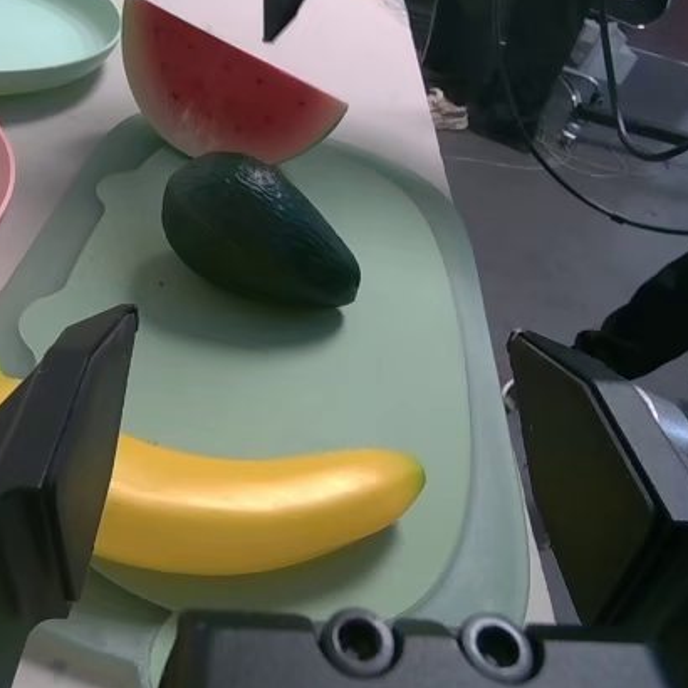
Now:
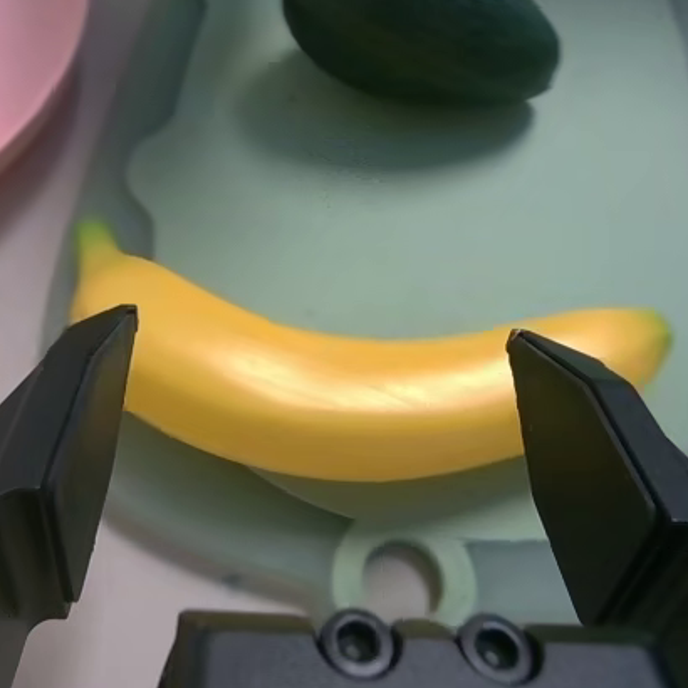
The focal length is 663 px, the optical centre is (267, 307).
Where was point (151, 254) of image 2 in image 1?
hidden
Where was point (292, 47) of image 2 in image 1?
[166, 247]
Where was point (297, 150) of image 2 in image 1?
[162, 322]
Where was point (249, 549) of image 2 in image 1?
[80, 635]
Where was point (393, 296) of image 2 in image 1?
[226, 437]
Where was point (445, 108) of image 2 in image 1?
[279, 306]
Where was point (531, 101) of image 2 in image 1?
[340, 308]
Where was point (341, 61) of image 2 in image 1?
[202, 260]
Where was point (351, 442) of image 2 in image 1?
[178, 526]
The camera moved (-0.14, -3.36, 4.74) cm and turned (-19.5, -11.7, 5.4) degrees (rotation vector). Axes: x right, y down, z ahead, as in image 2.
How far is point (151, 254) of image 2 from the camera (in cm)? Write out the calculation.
In image 1: hidden, so can't triangulate
Depth ~ 20.2 cm
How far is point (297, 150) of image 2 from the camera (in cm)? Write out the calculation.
In image 1: (162, 322)
Lens distortion: small
With the camera's turn undone = (162, 322) rotated by (19.5, 11.7, -5.4) degrees = (288, 94)
Shift in y = 94 - 150 = -56 px
Pixels from centre = 94 - 307 = -213 px
Depth = (focal length * move down - pixels from centre * move ahead) / shift = (663 * (-3.36) - (-213) * 4.74) / (-56) = (-2227.68 - (-1009.62)) / (-56) = -1218.06 / (-56) = 21.8 cm
